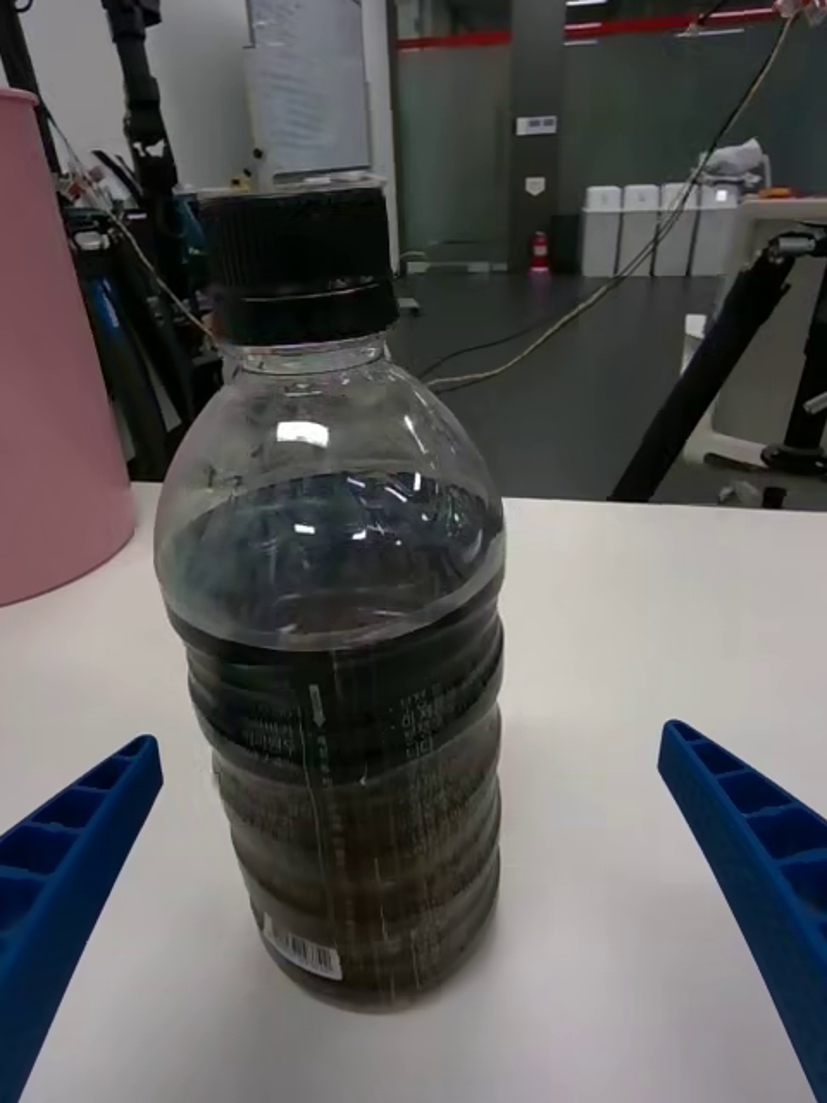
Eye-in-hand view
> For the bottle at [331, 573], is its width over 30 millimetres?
yes
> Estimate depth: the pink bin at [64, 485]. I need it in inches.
13.5 inches
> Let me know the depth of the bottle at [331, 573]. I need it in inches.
4.3 inches
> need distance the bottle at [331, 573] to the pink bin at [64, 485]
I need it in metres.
0.288 metres
